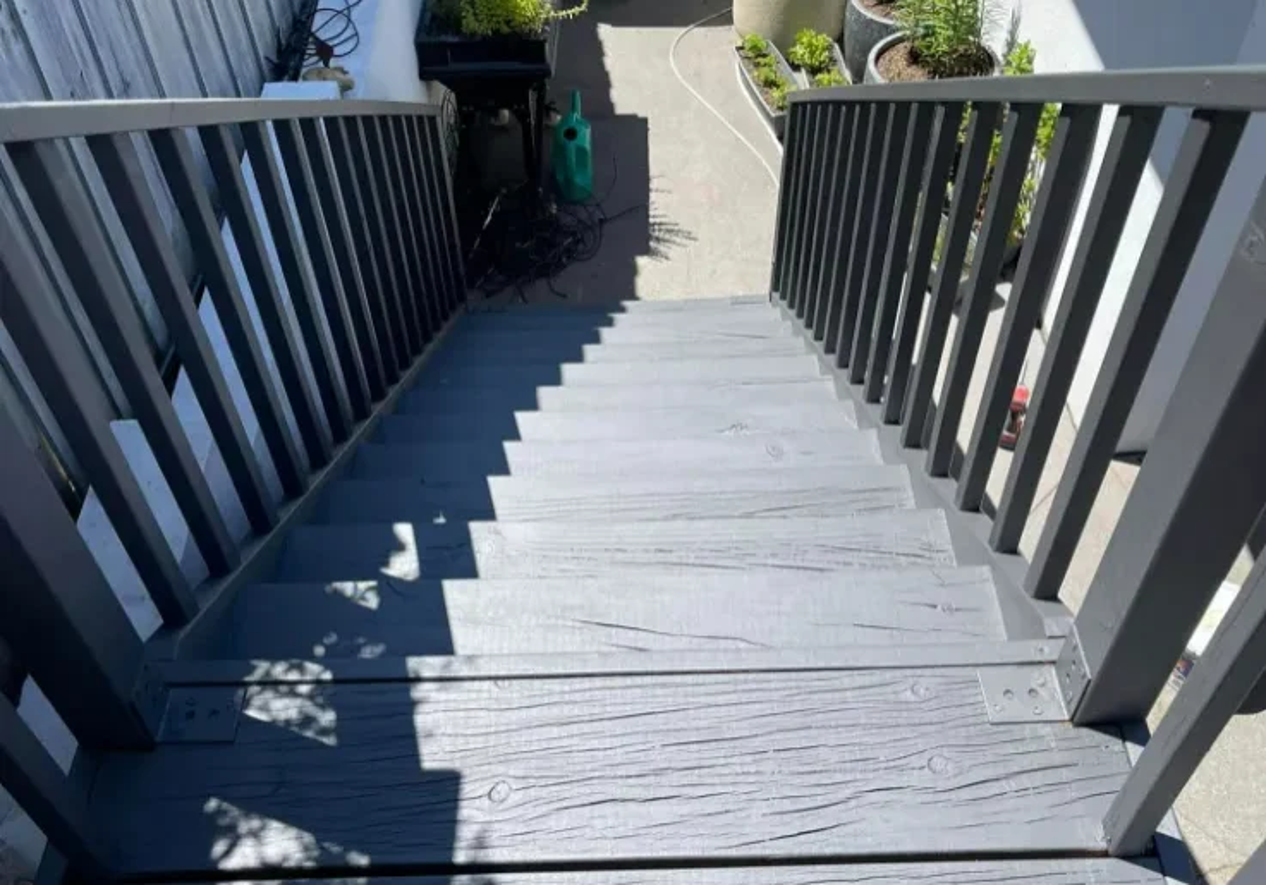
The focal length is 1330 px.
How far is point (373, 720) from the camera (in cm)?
144.4
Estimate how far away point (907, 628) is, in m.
1.576
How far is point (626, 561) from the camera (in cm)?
176.1
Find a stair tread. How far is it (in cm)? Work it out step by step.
Position in the image: (614, 616)
Opposite edges: (229, 629), (992, 602)
Size in the image = sqrt((992 - 229)**2 + (629 - 602)**2) = 763 px
True size ~ 92.1 cm
Distance from the camera = focal length * true size / size in the image = 1330 * 92.1 / 763 = 160.5 cm
